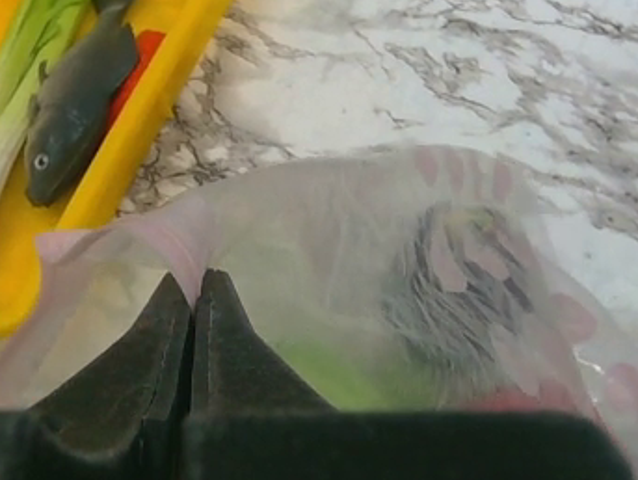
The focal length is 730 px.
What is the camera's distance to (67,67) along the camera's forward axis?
0.475m

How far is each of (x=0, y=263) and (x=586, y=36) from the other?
42.5 centimetres

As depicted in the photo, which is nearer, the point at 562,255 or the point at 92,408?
the point at 92,408

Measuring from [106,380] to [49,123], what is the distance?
0.397 meters

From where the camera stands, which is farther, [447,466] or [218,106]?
[218,106]

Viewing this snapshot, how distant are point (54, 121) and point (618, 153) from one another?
1.168ft

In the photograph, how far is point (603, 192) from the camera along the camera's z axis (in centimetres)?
46.4

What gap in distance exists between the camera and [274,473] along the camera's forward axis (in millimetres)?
33

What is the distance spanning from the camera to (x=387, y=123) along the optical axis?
1.619ft

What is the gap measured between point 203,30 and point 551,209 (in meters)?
0.259

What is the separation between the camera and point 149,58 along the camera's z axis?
47.6 centimetres

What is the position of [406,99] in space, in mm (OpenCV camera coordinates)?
(58, -96, 502)

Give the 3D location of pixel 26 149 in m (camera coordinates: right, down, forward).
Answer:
(-0.187, -0.057, 0.446)

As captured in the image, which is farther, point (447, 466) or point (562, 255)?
point (562, 255)

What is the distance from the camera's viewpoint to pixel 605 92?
50.0 centimetres

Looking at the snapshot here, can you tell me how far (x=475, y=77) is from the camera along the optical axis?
50.9 centimetres

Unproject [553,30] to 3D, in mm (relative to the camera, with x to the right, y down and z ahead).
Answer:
(163, -148, 526)

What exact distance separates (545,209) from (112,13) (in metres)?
0.335

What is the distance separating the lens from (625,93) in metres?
0.498

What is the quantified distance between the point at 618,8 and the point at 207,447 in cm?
57.2

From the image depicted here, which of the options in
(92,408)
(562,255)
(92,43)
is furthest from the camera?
(92,43)

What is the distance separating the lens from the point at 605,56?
513 millimetres

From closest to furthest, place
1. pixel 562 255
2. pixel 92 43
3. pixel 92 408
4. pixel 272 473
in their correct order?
pixel 272 473, pixel 92 408, pixel 562 255, pixel 92 43
